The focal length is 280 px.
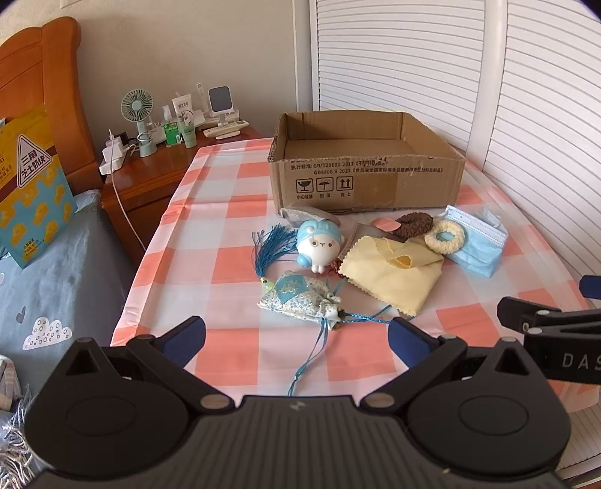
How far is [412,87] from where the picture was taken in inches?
23.60

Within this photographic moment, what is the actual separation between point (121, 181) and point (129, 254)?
0.20m

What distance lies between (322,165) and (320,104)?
0.88 meters

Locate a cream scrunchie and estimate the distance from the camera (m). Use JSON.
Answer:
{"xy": [444, 234], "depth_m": 0.288}

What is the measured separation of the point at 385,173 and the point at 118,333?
35.5 cm

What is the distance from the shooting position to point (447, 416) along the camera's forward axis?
0.161 ft

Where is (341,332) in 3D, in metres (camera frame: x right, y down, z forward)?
(0.038, 0.069, 0.236)

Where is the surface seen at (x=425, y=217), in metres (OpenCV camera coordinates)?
(0.138, -0.039, 0.282)

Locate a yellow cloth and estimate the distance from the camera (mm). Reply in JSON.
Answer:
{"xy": [394, 272], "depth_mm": 252}

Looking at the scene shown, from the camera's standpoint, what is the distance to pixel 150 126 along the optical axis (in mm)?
720

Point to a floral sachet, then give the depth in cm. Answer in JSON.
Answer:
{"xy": [298, 296], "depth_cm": 24.1}

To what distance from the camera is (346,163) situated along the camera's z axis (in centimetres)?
31.0

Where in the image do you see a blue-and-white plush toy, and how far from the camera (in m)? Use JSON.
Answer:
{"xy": [319, 245], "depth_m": 0.269}

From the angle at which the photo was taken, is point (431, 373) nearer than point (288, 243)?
Yes

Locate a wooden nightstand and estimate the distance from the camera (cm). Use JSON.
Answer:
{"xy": [150, 176], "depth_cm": 62.0}

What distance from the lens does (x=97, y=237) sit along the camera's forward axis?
1.759 feet

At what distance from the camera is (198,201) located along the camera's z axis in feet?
1.30

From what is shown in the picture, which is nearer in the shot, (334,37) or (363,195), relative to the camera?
(363,195)

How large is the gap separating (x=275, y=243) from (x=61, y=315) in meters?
0.41

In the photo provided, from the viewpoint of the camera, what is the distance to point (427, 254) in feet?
0.88

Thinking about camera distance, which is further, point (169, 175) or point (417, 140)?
point (169, 175)

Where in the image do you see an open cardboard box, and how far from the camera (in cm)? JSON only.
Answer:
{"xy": [366, 182], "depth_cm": 32.9}

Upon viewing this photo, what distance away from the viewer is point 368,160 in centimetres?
30.8
